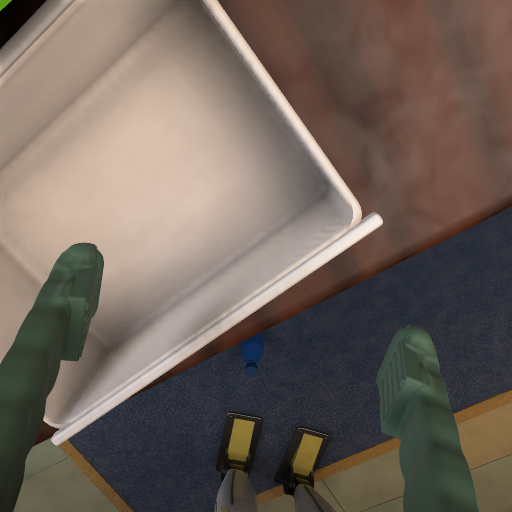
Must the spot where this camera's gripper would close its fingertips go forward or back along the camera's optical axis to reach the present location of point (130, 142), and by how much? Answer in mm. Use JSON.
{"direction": "forward", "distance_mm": 65}

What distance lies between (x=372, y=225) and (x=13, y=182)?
8.59 inches

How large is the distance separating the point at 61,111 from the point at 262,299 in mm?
161

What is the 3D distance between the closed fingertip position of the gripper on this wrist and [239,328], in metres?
0.113

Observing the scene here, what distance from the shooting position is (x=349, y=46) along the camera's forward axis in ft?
0.732

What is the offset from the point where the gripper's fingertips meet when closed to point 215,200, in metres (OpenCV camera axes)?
(-0.021, -0.061, 0.075)

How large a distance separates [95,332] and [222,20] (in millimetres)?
219

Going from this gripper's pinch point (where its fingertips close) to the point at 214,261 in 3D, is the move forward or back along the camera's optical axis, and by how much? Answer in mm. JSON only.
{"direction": "forward", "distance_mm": 89}

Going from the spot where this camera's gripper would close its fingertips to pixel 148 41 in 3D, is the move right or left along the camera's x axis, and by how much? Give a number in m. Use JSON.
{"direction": "left", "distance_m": 0.055}

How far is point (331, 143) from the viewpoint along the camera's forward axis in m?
0.241

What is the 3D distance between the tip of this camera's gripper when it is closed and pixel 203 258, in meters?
0.097

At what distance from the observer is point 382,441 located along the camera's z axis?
3.866 ft

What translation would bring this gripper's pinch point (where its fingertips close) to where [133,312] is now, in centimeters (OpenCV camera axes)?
(-8.1, 1.3, 10.3)

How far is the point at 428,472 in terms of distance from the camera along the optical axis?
0.104 meters

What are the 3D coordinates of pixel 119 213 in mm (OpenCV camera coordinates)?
(-87, -27, 255)

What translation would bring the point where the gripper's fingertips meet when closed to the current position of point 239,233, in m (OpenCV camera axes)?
(-0.007, -0.041, 0.082)

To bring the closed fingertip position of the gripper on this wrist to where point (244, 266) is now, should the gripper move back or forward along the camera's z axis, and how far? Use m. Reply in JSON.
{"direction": "forward", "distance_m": 0.058}

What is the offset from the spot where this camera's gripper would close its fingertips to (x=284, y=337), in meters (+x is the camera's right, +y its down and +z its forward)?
(0.080, 0.192, 0.896)

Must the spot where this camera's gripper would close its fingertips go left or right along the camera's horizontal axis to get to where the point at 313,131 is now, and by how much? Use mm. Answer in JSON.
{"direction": "right", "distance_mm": 38}

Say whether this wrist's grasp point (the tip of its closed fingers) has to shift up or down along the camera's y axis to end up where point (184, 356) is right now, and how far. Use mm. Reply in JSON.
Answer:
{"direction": "down", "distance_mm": 23}
